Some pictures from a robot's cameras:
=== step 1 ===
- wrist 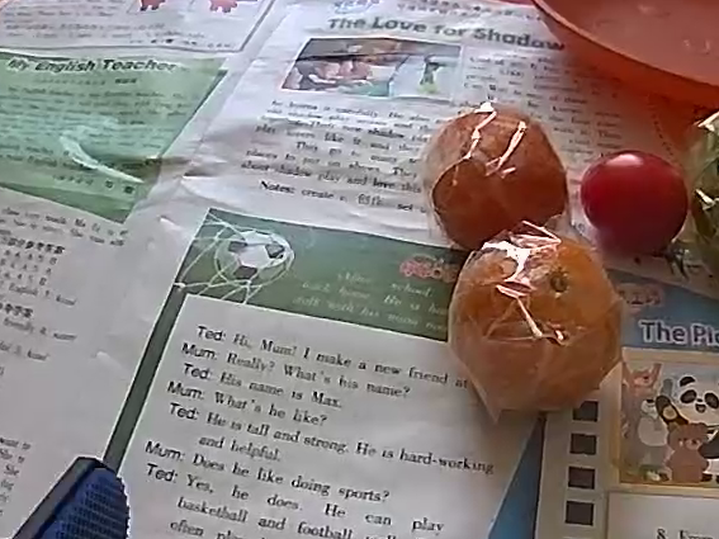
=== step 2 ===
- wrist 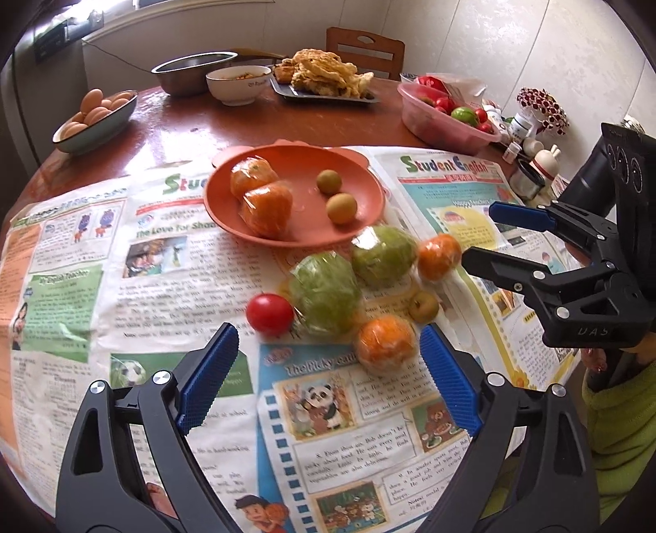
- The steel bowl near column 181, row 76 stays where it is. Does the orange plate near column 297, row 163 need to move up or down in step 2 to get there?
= up
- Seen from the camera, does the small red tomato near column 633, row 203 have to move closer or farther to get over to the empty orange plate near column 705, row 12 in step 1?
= farther
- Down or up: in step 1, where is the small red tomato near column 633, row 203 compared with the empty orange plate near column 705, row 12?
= down
